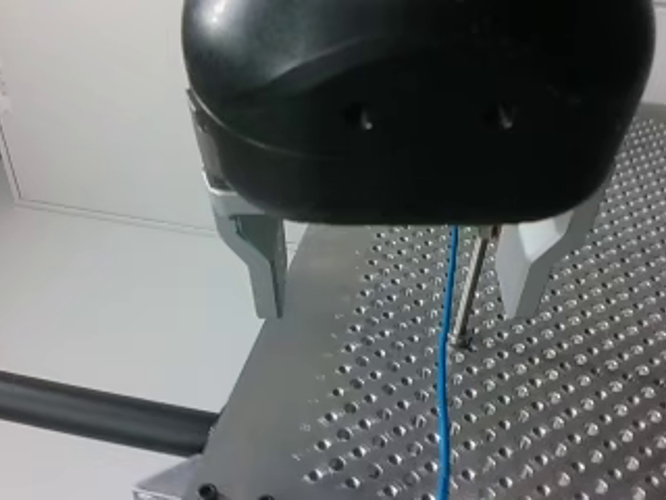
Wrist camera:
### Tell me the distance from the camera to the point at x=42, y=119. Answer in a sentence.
The camera sees the point at x=42, y=119 at a depth of 1.61 metres.

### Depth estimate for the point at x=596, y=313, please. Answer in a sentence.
In this image, the depth of the point at x=596, y=313 is roughly 0.46 metres.

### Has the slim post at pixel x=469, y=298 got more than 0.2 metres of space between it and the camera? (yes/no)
Yes

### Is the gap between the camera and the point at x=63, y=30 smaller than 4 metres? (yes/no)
Yes

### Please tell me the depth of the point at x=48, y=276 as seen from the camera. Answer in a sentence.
The point at x=48, y=276 is at a depth of 1.56 metres.

